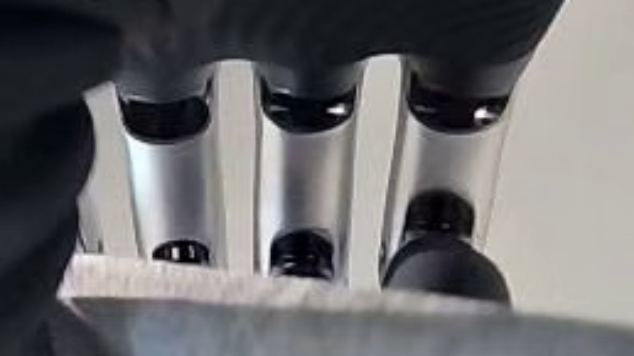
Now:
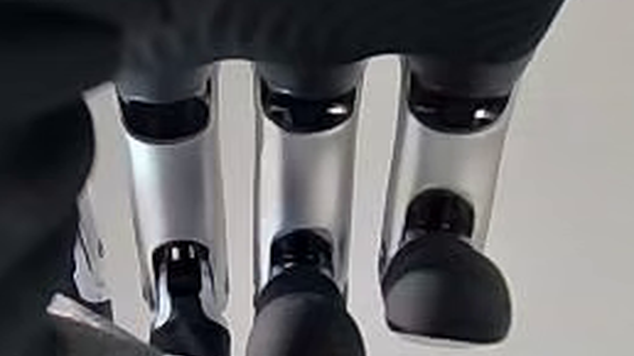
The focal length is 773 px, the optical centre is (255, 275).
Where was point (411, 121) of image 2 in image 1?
on the gripper
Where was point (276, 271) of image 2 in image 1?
on the gripper
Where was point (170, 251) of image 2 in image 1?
on the gripper
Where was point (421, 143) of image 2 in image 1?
on the gripper
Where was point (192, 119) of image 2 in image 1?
on the gripper
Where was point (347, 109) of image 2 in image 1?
on the gripper
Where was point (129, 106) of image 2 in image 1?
on the gripper
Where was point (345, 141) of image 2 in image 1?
on the gripper
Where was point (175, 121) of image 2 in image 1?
on the gripper
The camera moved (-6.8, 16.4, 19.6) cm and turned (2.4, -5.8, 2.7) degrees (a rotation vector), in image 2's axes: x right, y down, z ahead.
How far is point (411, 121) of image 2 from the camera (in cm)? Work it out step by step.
Match in image 1: it moves with the camera, so can't triangulate
Depth by eye ≈ 12.5 cm
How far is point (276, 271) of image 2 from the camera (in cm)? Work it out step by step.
Match in image 1: it moves with the camera, so can't triangulate
Depth by eye ≈ 14.3 cm
